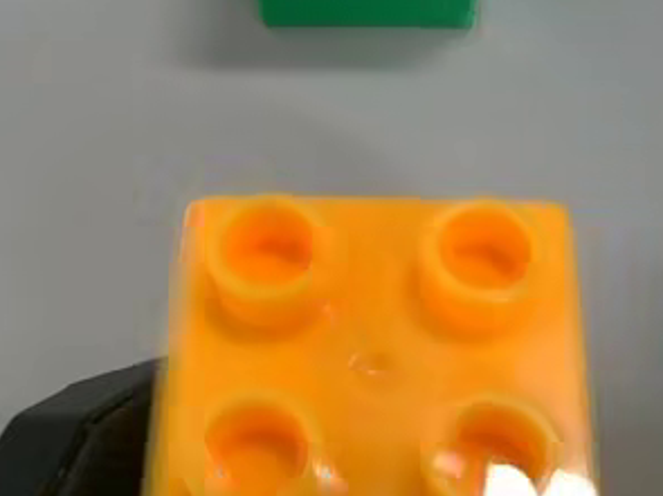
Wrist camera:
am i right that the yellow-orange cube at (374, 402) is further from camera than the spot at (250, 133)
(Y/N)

N

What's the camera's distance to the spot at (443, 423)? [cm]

Around 7 centimeters

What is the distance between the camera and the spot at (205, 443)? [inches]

Around 3 inches

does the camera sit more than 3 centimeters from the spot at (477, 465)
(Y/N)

Y

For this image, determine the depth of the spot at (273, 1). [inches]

Around 5 inches

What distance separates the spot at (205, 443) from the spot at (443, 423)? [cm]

Around 2 centimeters

